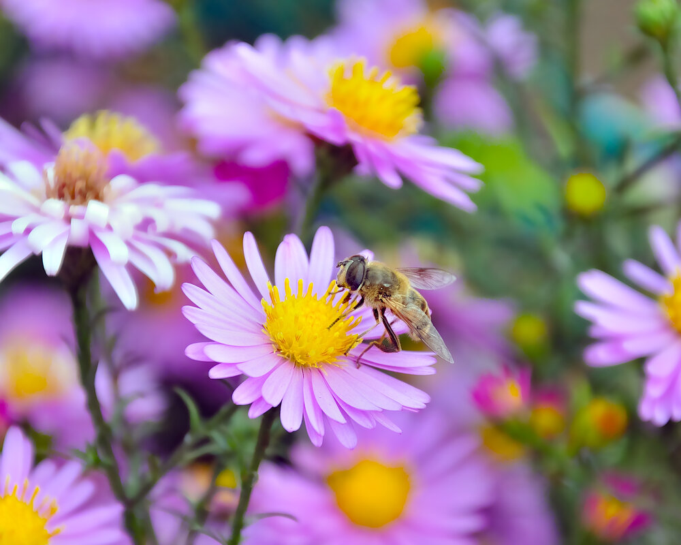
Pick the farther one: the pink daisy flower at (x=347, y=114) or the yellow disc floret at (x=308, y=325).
pink daisy flower
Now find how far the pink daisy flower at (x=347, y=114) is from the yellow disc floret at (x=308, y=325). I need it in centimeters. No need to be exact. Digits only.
4
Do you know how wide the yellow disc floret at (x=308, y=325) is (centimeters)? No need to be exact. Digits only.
1
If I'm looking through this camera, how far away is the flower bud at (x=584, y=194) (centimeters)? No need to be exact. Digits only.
16
